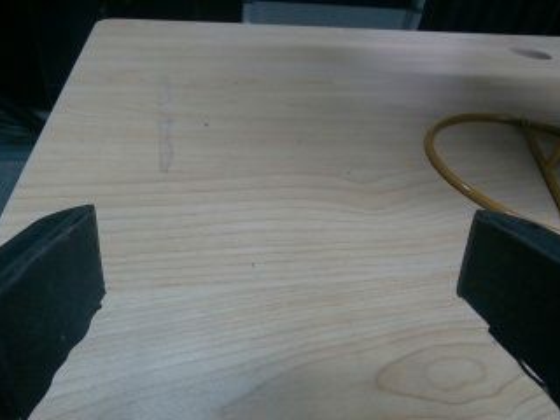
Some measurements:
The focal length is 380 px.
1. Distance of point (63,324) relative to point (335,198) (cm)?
17.2 cm
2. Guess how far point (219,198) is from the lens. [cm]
20.9 cm
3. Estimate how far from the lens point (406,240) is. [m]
0.203 m
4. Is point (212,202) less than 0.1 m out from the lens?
No
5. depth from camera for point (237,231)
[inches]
7.5 in
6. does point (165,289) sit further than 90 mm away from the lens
Yes
